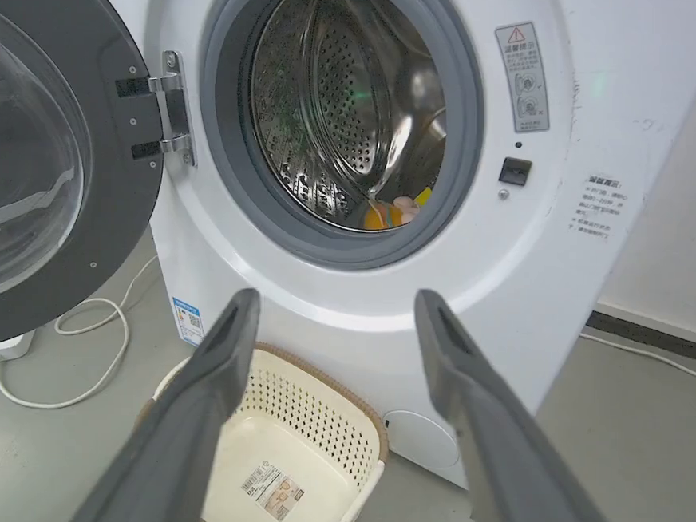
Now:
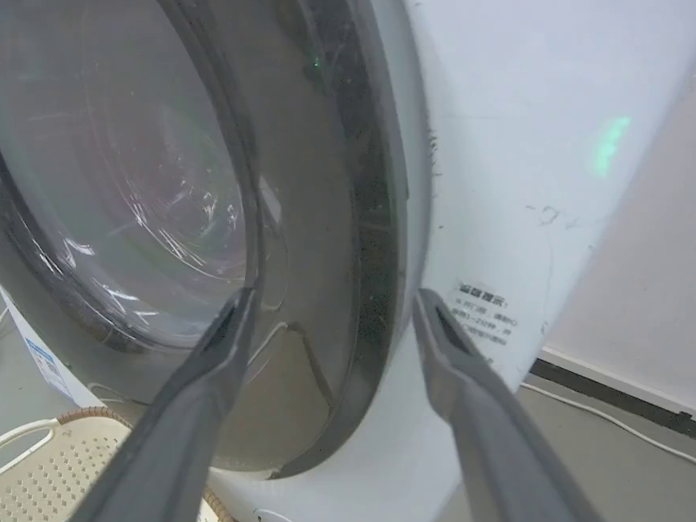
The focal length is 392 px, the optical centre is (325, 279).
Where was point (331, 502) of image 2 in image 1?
hidden
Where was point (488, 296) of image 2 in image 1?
[608, 182]
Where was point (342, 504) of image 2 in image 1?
hidden
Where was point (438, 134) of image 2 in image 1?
[580, 84]
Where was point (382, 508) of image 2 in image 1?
[510, 375]
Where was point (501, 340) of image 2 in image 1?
[616, 211]
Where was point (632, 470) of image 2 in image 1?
[692, 402]
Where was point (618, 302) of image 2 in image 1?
[670, 254]
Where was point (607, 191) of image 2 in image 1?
[680, 107]
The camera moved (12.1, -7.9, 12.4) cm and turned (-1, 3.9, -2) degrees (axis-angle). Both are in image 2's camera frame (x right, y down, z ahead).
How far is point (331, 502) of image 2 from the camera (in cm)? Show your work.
Match in image 1: hidden, so can't triangulate
Depth ≈ 34.2 cm
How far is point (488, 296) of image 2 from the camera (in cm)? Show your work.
Match in image 1: (608, 182)
Lens distortion: small
Without the rotation = (608, 182) rotated by (1, -3.9, 2) degrees = (573, 188)
Shift in y = 188 − 296 = -108 px
Pixels from centre = 188 − 279 = -91 px
Depth = (focal length × move down − pixels from centre × move ahead) ÷ shift = (392 × (-7.9) − (-91) × 12.4) ÷ (-108) = (-3096.8 − (-1128.4)) ÷ (-108) = -1968.4 ÷ (-108) = 18.2 cm
